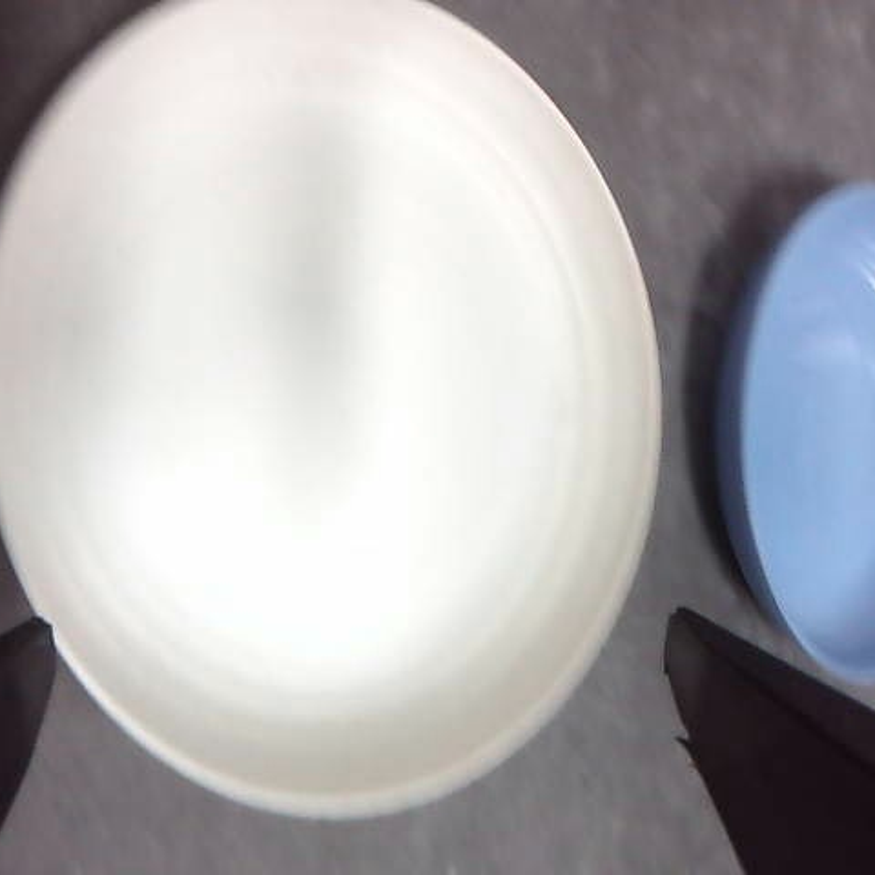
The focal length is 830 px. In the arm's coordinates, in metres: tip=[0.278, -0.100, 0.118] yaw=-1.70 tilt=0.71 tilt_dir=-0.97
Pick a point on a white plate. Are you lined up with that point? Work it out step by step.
White plate: at (314, 400)
Going straight down, the gripper lands at: (158, 591)
Gap right in the picture: about 0.043 m
Gap up in the picture: about 0.050 m
Picture right, in the arm's axes = (cos(yaw), sin(yaw)) = (cos(-1.70), sin(-1.70)) = (-0.129, -0.992)
Picture up, in the arm's axes = (-sin(yaw), cos(yaw)) = (0.992, -0.129)
Move = gap right * picture right + gap up * picture up = 0.043 * (-0.129, -0.992) + 0.050 * (0.992, -0.129) = (0.044, -0.049) m
Target = tip + move = (0.278, -0.100) + (0.044, -0.049) = (0.322, -0.149) m
Length of the move = sqrt(0.044^2 + (-0.049)^2) = 0.066 m
Lined up (within 0.02 m)? 0.066 >= 0.02, so no
